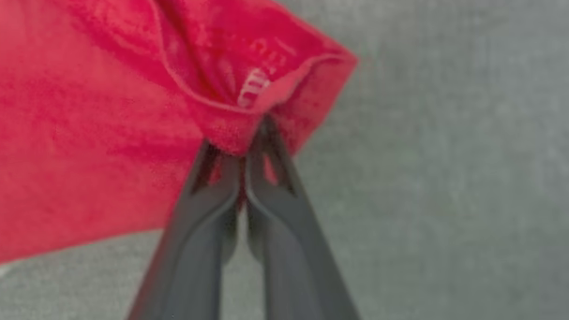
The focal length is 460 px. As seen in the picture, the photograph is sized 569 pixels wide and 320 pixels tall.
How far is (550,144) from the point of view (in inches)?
5.61

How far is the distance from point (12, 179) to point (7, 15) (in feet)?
0.175

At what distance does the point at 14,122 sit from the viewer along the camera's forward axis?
0.138 metres

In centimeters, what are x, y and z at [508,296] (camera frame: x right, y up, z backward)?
(6.9, -4.2, -15.4)

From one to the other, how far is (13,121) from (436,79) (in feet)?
0.433

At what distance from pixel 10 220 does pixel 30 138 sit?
2.9 cm

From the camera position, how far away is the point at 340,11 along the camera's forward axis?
0.426 feet

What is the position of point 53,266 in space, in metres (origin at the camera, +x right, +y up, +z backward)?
(-0.079, -0.037, -0.154)

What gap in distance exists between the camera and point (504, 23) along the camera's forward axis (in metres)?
0.133

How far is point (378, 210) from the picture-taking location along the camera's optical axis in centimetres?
14.8

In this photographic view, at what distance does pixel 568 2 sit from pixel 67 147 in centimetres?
15.5

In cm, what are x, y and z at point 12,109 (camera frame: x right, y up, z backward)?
(-8.7, 1.6, -13.7)

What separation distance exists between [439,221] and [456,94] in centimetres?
3.9

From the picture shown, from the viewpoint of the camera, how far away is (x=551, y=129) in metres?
0.141

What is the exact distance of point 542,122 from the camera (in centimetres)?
14.1

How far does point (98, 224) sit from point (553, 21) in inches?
5.91

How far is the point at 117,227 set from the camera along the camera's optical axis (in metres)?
0.145

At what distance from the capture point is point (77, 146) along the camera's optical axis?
137 mm
